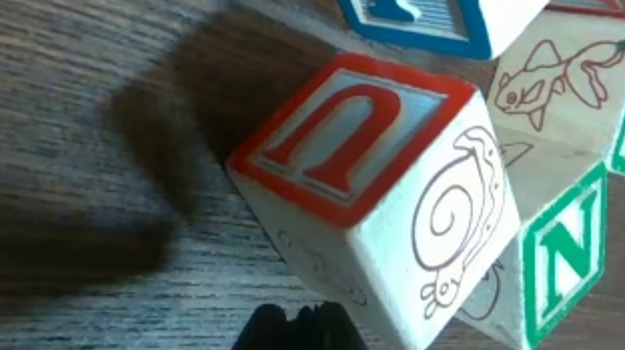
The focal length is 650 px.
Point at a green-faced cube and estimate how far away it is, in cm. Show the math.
Location: (593, 77)
Endpoints: (571, 146), (613, 19)
Span in pixels = √((613 − 571)² + (146 − 19)²) = 134 px
Actual span ≈ 2.7 cm
Depth = focal length × actual span ÷ span in pixels = 650 × 2.7 ÷ 134 = 13.1 cm
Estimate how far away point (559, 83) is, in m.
0.13
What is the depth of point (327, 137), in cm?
9.6
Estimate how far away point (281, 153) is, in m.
0.10
